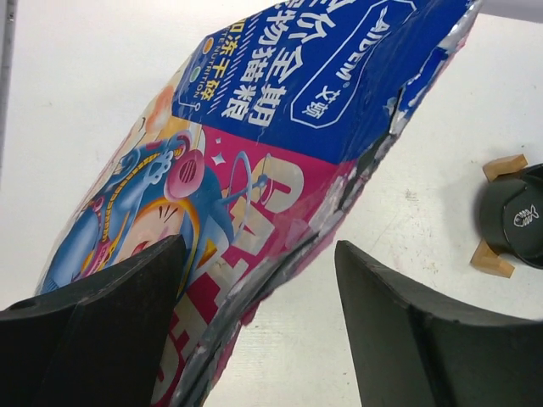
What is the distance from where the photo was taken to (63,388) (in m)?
0.069

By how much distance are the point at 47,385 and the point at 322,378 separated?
397 millimetres

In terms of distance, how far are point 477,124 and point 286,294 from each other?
33.9cm

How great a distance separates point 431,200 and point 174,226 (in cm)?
37.3

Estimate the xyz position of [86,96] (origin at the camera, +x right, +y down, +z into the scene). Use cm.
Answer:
(-20.8, -12.6, 37.6)

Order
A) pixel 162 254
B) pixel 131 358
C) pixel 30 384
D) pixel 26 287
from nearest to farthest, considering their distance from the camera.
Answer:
pixel 30 384 → pixel 131 358 → pixel 162 254 → pixel 26 287

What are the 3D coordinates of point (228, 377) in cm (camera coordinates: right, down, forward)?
(-4.8, 20.0, 38.9)

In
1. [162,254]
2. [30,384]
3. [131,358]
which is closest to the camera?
[30,384]

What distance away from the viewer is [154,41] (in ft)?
1.272

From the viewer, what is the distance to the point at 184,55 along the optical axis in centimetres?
39.2

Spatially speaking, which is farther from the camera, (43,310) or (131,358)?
(131,358)

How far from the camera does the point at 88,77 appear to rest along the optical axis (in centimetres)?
37.7

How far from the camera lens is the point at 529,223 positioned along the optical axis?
1.382 ft

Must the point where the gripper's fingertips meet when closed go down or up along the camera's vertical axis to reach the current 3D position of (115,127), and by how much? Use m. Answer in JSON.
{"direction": "up", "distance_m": 0.108}

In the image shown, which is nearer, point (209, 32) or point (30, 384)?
point (30, 384)

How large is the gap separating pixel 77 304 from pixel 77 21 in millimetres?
421

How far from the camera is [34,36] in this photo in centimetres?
37.0

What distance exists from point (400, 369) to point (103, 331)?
0.231 ft

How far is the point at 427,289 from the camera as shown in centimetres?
9.0

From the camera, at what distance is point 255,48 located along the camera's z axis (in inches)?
6.78

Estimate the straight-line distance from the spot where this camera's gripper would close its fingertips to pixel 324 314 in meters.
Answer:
0.291

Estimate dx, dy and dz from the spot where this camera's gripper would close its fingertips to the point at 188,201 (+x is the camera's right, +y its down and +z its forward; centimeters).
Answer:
(-3.3, -2.0, 0.9)

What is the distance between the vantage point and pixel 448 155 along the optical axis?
1.428ft

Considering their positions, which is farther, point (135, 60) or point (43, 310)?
point (135, 60)

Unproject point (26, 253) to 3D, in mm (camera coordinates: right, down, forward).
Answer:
(-267, 51, 363)

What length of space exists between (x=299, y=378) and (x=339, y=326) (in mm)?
78

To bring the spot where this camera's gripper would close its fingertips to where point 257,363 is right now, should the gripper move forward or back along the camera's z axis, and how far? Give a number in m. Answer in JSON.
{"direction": "forward", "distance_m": 0.245}
